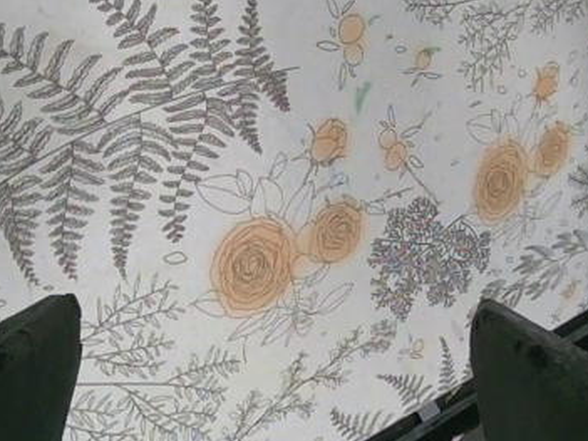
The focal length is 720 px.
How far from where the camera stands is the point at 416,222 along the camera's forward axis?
1.084ft

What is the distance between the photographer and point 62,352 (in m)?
0.137

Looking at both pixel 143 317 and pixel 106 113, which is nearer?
pixel 106 113

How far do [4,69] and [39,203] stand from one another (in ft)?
0.138

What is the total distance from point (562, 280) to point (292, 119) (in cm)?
22.8

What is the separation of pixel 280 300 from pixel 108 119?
0.351ft

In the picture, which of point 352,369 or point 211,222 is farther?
point 352,369

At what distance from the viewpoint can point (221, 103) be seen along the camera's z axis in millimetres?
252

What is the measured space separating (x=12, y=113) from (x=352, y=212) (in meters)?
0.146

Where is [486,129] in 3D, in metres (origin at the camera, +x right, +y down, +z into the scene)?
(0.091, -0.043, 0.343)

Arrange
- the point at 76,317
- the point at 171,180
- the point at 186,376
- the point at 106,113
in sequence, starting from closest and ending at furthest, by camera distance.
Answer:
the point at 76,317
the point at 106,113
the point at 171,180
the point at 186,376

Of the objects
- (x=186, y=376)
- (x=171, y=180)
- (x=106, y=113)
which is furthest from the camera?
(x=186, y=376)

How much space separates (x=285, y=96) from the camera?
0.879 ft

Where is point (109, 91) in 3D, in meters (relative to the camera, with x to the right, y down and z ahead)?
(-0.058, -0.041, 0.226)

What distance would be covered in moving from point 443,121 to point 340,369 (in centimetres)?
12.1

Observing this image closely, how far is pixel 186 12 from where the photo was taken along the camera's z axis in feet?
0.771

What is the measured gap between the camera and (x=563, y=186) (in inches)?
15.58

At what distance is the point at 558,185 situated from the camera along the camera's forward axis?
0.393 m

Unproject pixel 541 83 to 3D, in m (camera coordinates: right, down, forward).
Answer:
(0.123, -0.068, 0.359)

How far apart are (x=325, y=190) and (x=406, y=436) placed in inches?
6.14

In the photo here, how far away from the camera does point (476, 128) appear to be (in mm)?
339

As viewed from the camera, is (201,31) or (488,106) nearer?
(201,31)

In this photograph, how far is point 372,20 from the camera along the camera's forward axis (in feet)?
0.930
